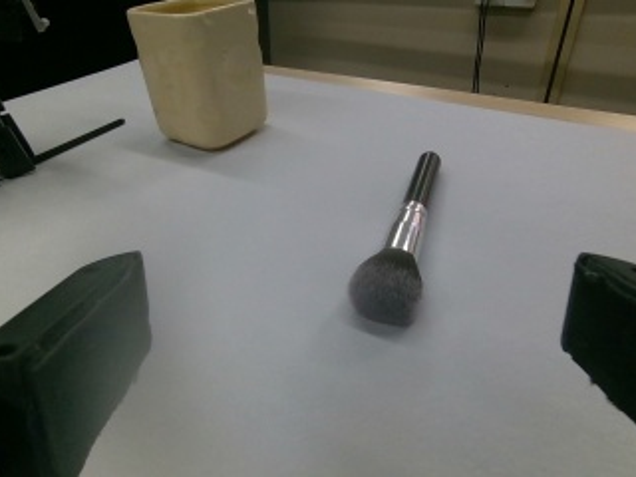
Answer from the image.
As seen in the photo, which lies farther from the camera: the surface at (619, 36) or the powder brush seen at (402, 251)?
the surface at (619, 36)

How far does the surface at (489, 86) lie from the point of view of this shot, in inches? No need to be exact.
55 in

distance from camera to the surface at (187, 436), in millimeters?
166 mm

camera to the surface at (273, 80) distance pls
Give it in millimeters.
529 mm

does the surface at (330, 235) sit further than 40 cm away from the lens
no

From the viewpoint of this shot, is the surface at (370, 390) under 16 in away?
yes

